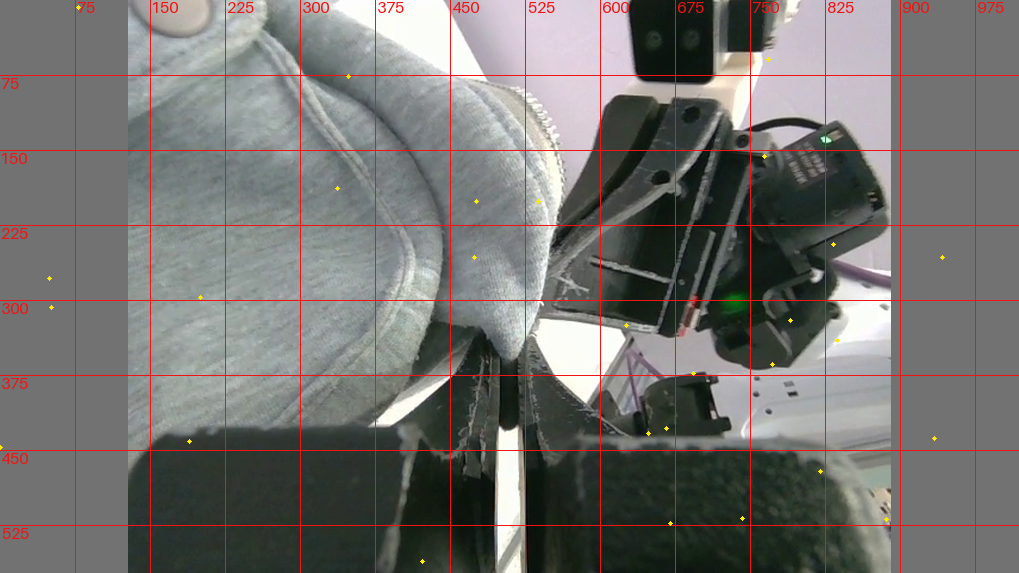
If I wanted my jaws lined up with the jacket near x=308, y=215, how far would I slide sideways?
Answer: 6.0 cm left
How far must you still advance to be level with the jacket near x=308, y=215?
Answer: 2.3 cm
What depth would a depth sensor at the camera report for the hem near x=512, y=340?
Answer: 12.6 cm
